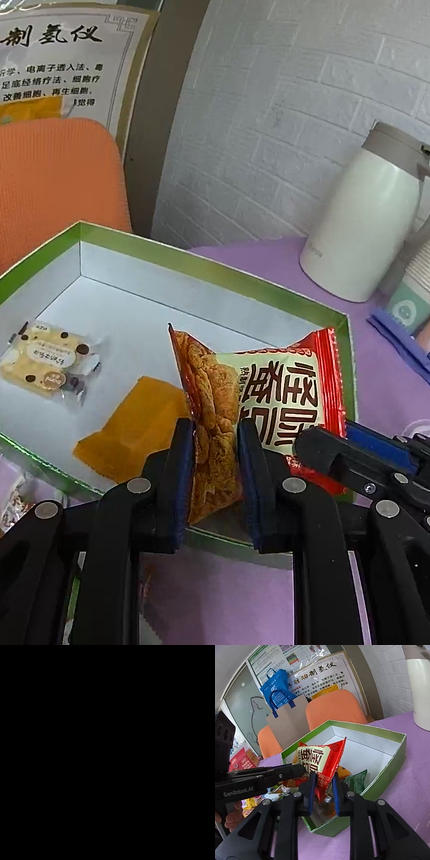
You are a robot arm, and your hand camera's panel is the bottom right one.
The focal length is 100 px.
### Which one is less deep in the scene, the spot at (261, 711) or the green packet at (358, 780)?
The green packet at (358, 780).

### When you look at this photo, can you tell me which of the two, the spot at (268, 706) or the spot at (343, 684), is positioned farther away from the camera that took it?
The spot at (268, 706).

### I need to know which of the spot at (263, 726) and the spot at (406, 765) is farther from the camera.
The spot at (263, 726).

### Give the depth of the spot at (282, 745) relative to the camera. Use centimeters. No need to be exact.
Approx. 90 cm.

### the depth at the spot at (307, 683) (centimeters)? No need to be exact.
Approx. 78 cm.

